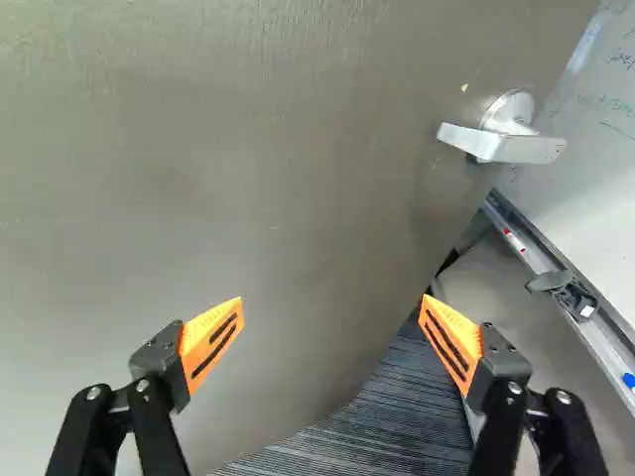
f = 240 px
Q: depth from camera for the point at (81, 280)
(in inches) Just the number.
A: 7.4
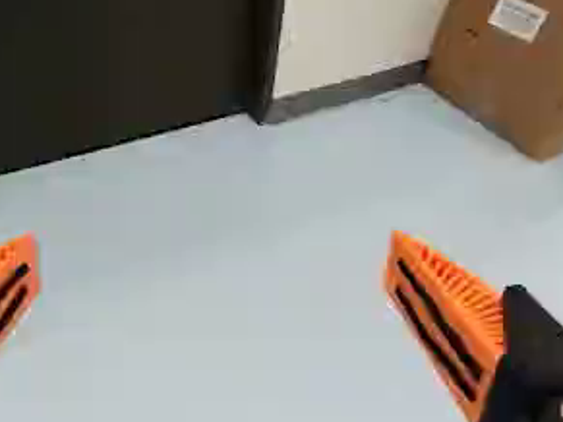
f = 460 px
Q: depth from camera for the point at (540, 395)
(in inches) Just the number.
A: 5.1
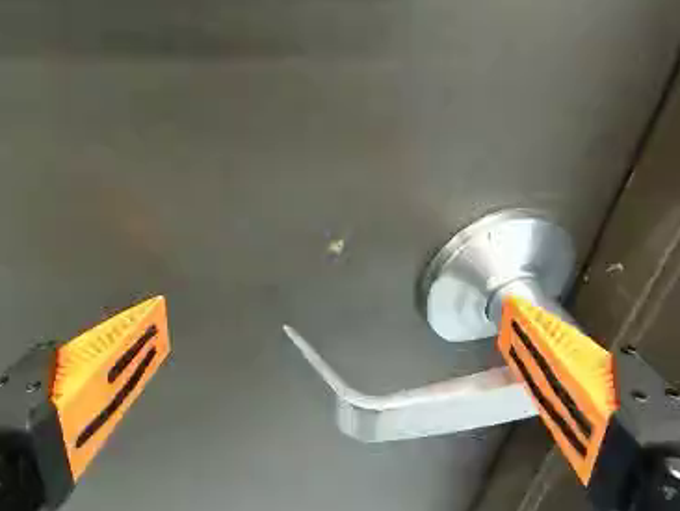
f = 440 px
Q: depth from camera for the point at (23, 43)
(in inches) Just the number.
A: 4.9
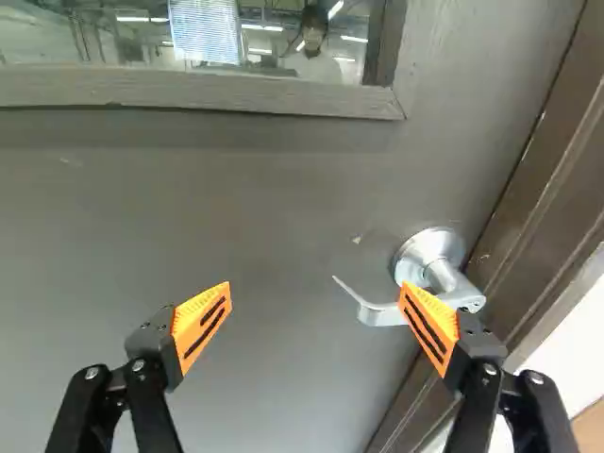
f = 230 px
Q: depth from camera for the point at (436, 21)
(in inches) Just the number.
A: 5.7
